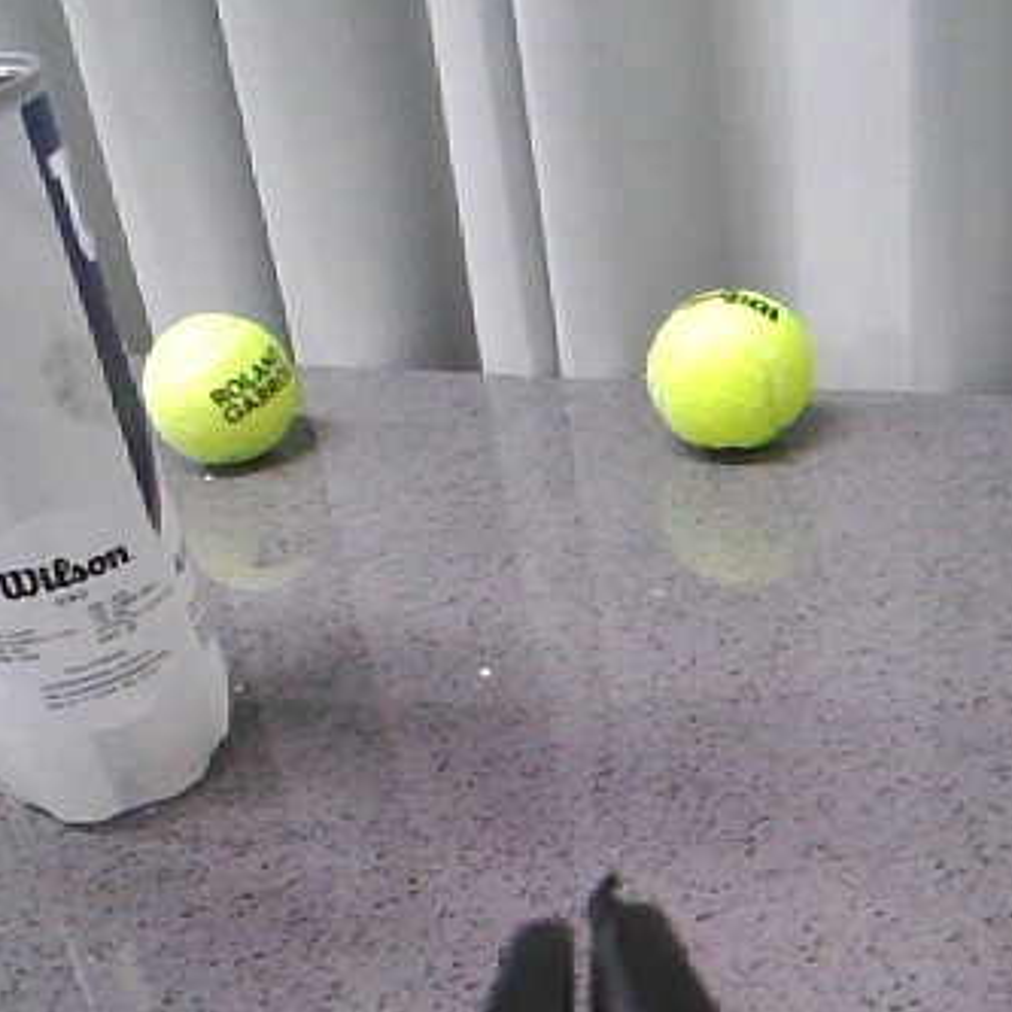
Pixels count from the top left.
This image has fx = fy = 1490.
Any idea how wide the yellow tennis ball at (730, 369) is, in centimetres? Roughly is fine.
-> 7 cm
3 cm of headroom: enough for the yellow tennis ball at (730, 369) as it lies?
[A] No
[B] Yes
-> A
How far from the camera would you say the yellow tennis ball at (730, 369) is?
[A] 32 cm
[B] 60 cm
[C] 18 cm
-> B
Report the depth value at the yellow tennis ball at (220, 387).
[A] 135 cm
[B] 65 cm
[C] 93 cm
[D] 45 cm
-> B
